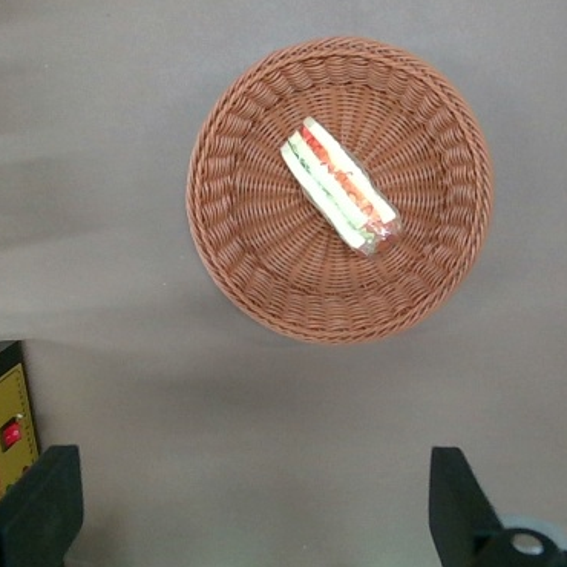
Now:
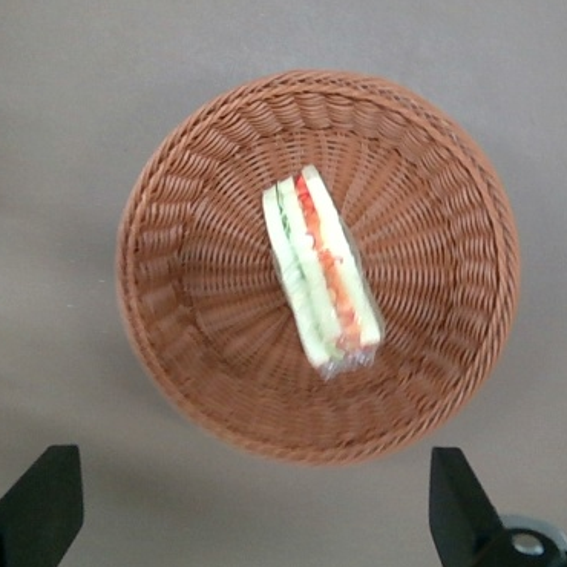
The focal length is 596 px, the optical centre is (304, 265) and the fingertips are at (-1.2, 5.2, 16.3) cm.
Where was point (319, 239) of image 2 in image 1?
[331, 165]
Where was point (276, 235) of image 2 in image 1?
[300, 173]
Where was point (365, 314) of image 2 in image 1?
[380, 203]
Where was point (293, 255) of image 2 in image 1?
[316, 182]
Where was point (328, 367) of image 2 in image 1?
[366, 246]
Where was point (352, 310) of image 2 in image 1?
[370, 203]
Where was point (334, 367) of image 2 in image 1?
[370, 245]
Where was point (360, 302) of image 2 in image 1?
[374, 197]
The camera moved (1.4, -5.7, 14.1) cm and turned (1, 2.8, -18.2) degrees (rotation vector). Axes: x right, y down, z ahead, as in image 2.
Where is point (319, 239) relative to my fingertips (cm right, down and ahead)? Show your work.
In image 1: (331, 165)
Lens distortion: small
With the camera's turn undone = (331, 165) rotated by (-1, -2.8, 18.2) degrees = (330, 184)
Shift in y = 184 - 239 = -55 px
Pixels from centre = 184 - 265 = -81 px
Depth = (focal length * move down - pixels from centre * move ahead) / shift = (596 * (-5.7) - (-81) * 14.1) / (-55) = (-3397.2 - (-1142.1)) / (-55) = -2255.1 / (-55) = 41.0 cm
Right of the camera = (x - centre x) * depth / focal length = (319 - 304) * 41.0 / 596 = 1.0 cm
Down from the camera = (y - centre y) * depth / focal length = (239 - 265) * 41.0 / 596 = -1.8 cm
Offset = (right, down, depth) - fingertips = (1.0, -1.8, 41.0) - (-1.2, 5.2, 16.3) = (2.2, -7.0, 24.7) cm
Between the fingers? no
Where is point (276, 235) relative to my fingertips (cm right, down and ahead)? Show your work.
In image 1: (300, 173)
Lens distortion: small
With the camera's turn undone = (300, 173) rotated by (-1, -2.8, 18.2) degrees = (299, 182)
Shift in y = 182 - 235 = -53 px
Pixels from centre = 182 - 265 = -83 px
Depth = (focal length * move down - pixels from centre * move ahead) / shift = (596 * (-5.7) - (-83) * 14.1) / (-53) = (-3397.2 - (-1170.3)) / (-53) = -2226.9 / (-53) = 42.0 cm
Right of the camera = (x - centre x) * depth / focal length = (276 - 304) * 42.0 / 596 = -2.0 cm
Down from the camera = (y - centre y) * depth / focal length = (235 - 265) * 42.0 / 596 = -2.1 cm
Offset = (right, down, depth) - fingertips = (-2.0, -2.1, 42.0) - (-1.2, 5.2, 16.3) = (-0.8, -7.3, 25.7) cm
Between the fingers? no
